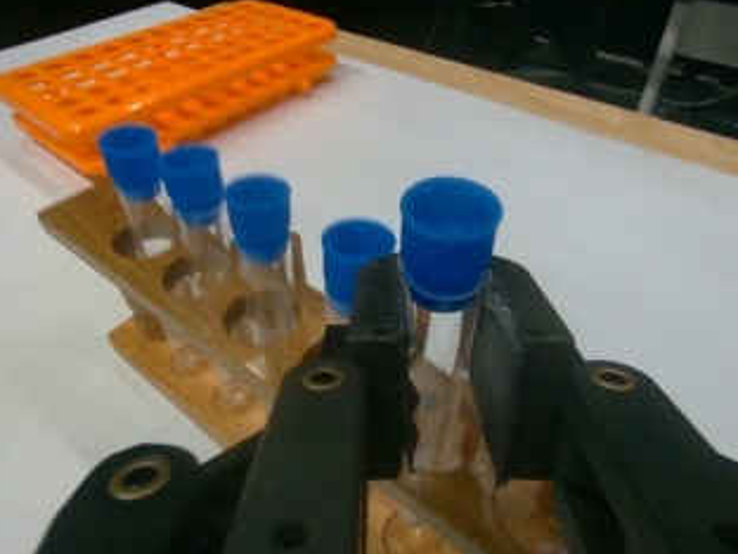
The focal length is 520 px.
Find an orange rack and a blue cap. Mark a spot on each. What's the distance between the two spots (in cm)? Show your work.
Orange rack: pixel (183, 76), depth ≈ 37.1 cm
Blue cap: pixel (452, 207), depth ≈ 7.3 cm
Difference across the image ≈ 20.5 cm
Depth difference = 37.1 - 7.3 = 29.8 cm
Total distance = √(difference across the image² + depth difference²) = √(20.5² + 29.8²) = 36.2 cm
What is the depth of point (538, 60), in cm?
203.6
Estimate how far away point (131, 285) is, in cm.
16.1
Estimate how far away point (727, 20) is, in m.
1.370
